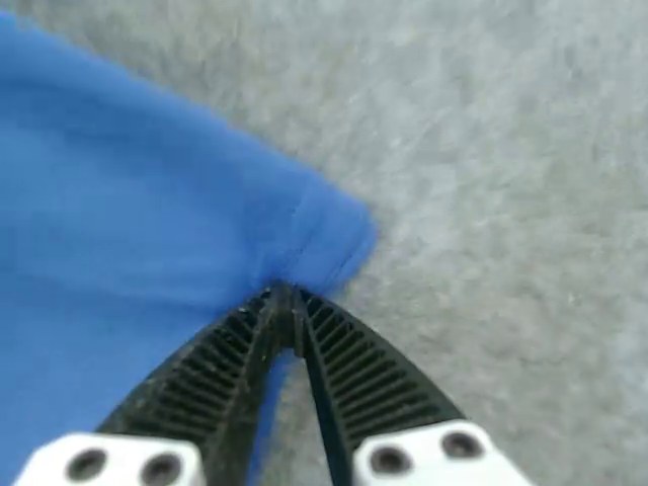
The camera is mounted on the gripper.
Which sits further from the lens, the surface at (100, 83) or the surface at (392, 178)?
the surface at (392, 178)
How far is the blue shirt at (133, 233) from me, looking through this camera?
approx. 12.1 centimetres
Quick check: how far is the surface at (297, 179) from the blue shirt at (133, 233)?
approx. 4.5 centimetres
depth from camera for the surface at (632, 82)
approx. 13.8 centimetres
Please report the distance between the lens and the surface at (580, 41).
approx. 13.4 centimetres
Is the surface at (291, 329) out past 8 centimetres from the camera? Write 1 for yes and 0 for no.
1
depth of the surface at (297, 179)
approx. 12.2 centimetres
Please compute the straight-line distance between the surface at (100, 83) and the surface at (392, 178).
approx. 7.9 centimetres
